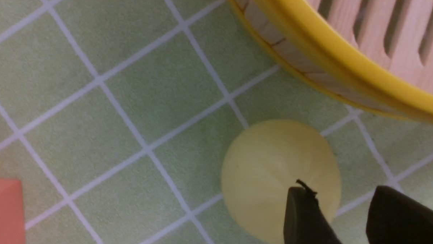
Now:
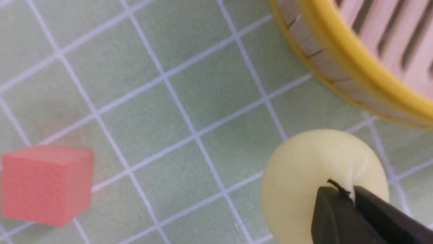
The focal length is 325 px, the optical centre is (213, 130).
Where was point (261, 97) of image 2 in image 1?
[222, 96]
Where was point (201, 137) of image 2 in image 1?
[154, 150]
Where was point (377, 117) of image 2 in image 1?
[362, 110]
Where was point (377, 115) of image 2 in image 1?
[363, 109]
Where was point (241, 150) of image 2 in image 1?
[205, 162]
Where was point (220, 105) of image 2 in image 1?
[173, 110]
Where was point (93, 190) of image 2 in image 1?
[27, 227]
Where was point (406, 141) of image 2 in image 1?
[399, 136]
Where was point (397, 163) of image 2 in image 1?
[391, 163]
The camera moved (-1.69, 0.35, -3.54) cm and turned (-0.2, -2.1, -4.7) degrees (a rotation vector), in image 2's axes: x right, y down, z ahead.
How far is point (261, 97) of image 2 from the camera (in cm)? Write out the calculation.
In image 1: (222, 96)
Lens distortion: small
Corrected for the turn = (222, 96) rotated by (0.2, 2.1, 4.7) degrees = (237, 96)
Disparity in x = 237 − 261 = -24 px
Pixels from centre = 237 − 213 = 24 px
Depth = (focal length × move right − pixels from centre × move ahead) ÷ disparity = (325 × (-1.69) − 24 × (-3.54)) ÷ (-24) = (-549.25 − (-84.96)) ÷ (-24) = -464.29 ÷ (-24) = 19.3 cm
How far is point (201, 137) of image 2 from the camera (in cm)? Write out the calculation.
In image 1: (154, 150)
Lens distortion: small
Corrected for the turn = (154, 150) rotated by (0.2, 2.1, 4.7) degrees = (165, 144)
Disparity in x = 165 − 201 = -36 px
Pixels from centre = 165 − 213 = -48 px
Depth = (focal length × move right − pixels from centre × move ahead) ÷ disparity = (325 × (-1.69) − (-48) × (-3.54)) ÷ (-36) = (-549.25 − 169.92) ÷ (-36) = -719.17 ÷ (-36) = 20.0 cm
